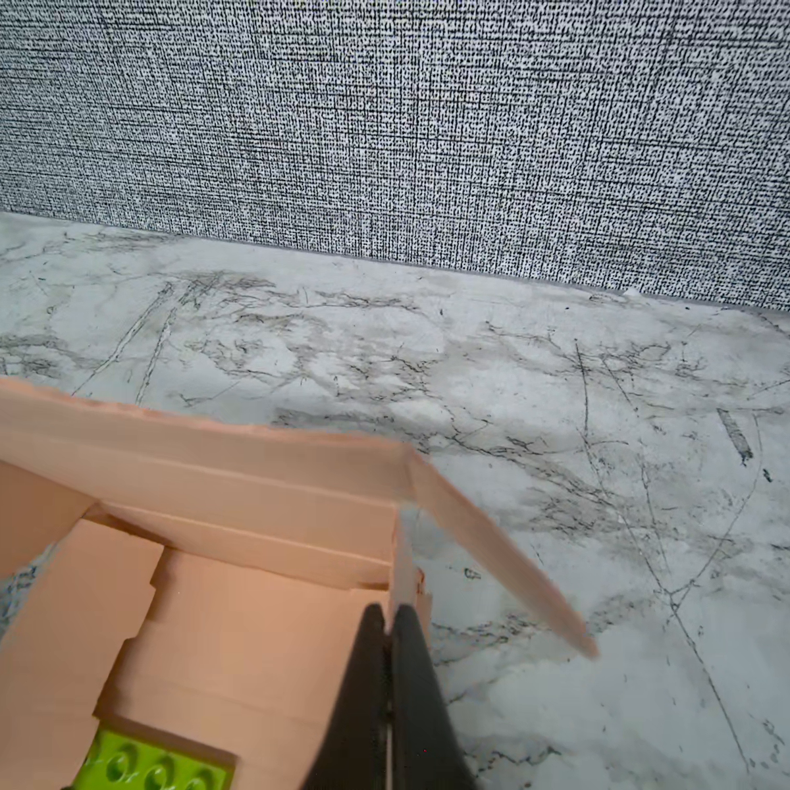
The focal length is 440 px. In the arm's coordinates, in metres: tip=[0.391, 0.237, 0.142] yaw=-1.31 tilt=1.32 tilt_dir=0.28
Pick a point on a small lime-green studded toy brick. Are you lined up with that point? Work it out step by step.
Small lime-green studded toy brick: pixel (124, 763)
Going straight down, the gripper lands at: (401, 768)
Error right in the picture ≈ -0.100 m
Error up in the picture ≈ -0.003 m
Picture right, in the arm's axes = (cos(yaw), sin(yaw)) = (cos(-1.31), sin(-1.31)) = (0.258, -0.966)
Picture up, in the arm's axes = (-sin(yaw), cos(yaw)) = (0.966, 0.258)
Move = error right × picture right + error up × picture up = -0.100 × (0.258, -0.966) + (-0.003) × (0.966, 0.258) = (-0.029, 0.096) m
Goal = tip + move = (0.391, 0.237) + (-0.029, 0.096) = (0.362, 0.333) m
Distance to move = √((-0.029)² + 0.096²) = 0.100 m
Lined up (within 0.02 m)? 0.100 ≥ 0.02, so no
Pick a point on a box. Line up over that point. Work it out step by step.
Box: pixel (177, 640)
Going straight down, the gripper lands at: (401, 768)
Error right in the picture ≈ -0.093 m
Error up in the picture ≈ 0.035 m
Picture right, in the arm's axes = (cos(yaw), sin(yaw)) = (cos(-1.31), sin(-1.31)) = (0.258, -0.966)
Picture up, in the arm's axes = (-sin(yaw), cos(yaw)) = (0.966, 0.258)
Move = error right × picture right + error up × picture up = -0.093 × (0.258, -0.966) + 0.035 × (0.966, 0.258) = (0.010, 0.099) m
Goal = tip + move = (0.391, 0.237) + (0.010, 0.099) = (0.401, 0.336) m
Distance to move = √(0.010² + 0.099²) = 0.100 m
Already lined up (within 0.02 m)? 0.100 ≥ 0.02, so no
